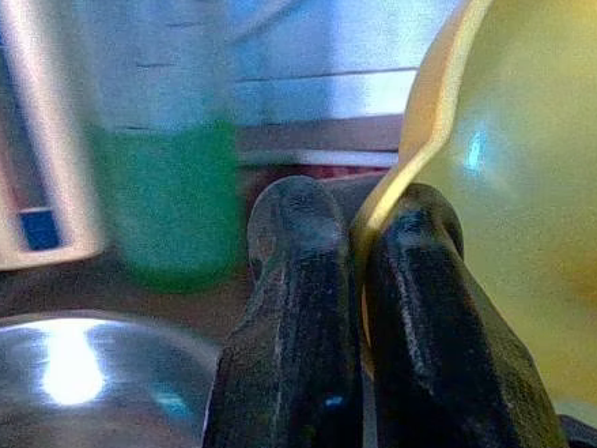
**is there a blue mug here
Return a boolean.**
False

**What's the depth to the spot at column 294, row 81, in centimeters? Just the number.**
42.4

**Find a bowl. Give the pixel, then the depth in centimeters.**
column 582, row 199, 15.1 cm

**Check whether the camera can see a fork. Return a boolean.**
False

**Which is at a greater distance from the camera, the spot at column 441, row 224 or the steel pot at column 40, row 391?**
steel pot at column 40, row 391

